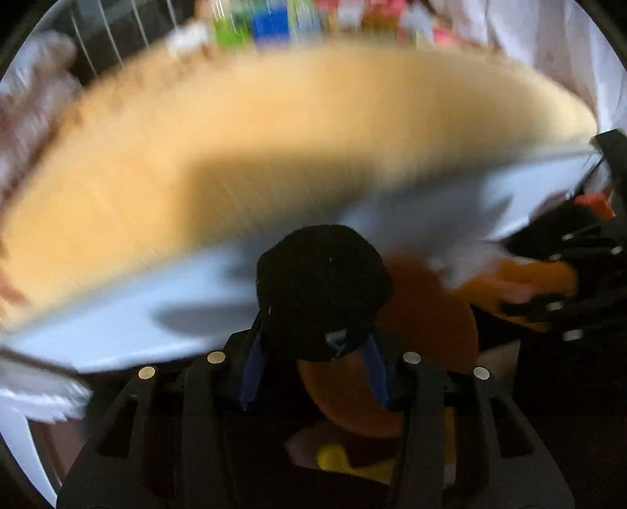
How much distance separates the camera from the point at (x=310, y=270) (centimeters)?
9.8

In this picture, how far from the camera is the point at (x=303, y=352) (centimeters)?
9.5

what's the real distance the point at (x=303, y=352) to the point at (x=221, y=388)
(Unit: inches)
1.5

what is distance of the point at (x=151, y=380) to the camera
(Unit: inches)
2.4

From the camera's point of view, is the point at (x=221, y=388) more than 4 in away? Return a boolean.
False

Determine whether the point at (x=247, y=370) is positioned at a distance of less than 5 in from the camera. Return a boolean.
True

